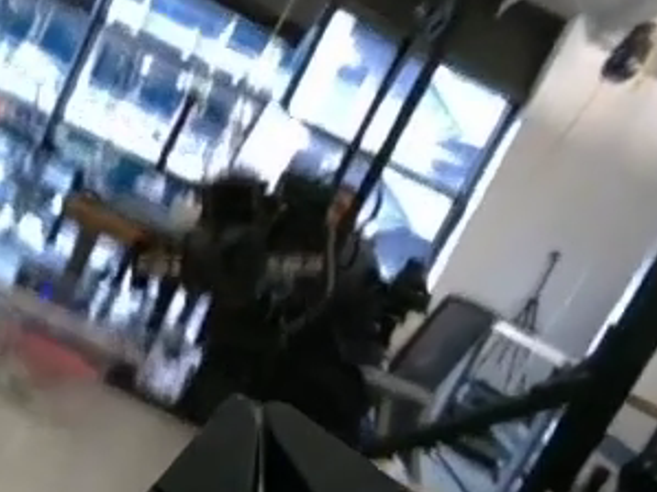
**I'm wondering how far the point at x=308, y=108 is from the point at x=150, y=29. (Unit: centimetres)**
96

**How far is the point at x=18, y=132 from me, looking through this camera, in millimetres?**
3627

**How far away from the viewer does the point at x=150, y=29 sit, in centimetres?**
381

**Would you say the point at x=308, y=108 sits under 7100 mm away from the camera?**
Yes

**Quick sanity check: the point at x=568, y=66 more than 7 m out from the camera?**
No

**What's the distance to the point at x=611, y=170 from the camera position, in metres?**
4.14

